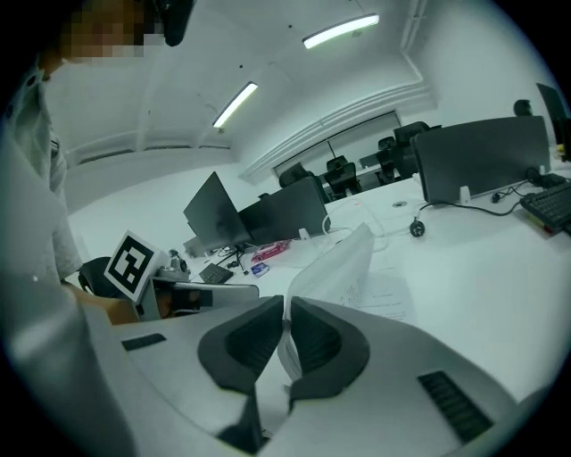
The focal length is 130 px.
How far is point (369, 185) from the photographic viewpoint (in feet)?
8.521

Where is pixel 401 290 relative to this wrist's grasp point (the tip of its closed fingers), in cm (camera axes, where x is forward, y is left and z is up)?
(8.6, -21.7, -6.1)

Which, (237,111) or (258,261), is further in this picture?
(237,111)

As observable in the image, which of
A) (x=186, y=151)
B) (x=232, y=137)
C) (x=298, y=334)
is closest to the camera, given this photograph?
(x=298, y=334)

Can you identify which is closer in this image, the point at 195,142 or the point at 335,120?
the point at 335,120

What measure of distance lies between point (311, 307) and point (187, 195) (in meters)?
3.486

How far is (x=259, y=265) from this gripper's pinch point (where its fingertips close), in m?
0.450

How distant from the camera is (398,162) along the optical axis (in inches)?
35.82

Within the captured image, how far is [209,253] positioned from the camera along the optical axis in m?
1.278

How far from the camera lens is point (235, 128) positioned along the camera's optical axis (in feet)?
10.691

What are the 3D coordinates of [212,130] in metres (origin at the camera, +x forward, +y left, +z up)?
(2.908, 2.028, 2.672)

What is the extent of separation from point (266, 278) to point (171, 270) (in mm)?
347

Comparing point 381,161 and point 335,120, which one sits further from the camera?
point 335,120

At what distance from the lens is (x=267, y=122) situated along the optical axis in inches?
116.15

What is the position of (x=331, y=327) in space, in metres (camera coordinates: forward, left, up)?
(0.061, -0.023, -0.052)

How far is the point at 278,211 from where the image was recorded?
62.3cm

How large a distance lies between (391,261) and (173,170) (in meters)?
3.852

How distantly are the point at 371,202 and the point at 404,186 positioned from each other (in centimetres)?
27.1

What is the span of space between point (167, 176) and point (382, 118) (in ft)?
16.698

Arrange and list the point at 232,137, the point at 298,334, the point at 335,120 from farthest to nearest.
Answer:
the point at 232,137, the point at 335,120, the point at 298,334

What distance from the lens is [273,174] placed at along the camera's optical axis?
151.37 inches

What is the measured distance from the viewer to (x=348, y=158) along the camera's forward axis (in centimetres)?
304.3

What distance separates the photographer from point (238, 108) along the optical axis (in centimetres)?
251.7

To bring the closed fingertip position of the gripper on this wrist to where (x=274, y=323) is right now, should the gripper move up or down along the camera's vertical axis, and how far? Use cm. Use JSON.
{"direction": "down", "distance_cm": 1.9}

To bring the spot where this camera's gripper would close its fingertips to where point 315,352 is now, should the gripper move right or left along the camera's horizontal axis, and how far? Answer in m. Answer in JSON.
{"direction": "right", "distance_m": 0.025}

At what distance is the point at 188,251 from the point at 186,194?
1.789 metres

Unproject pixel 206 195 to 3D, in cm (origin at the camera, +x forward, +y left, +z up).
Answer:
(62.3, 41.7, 17.5)
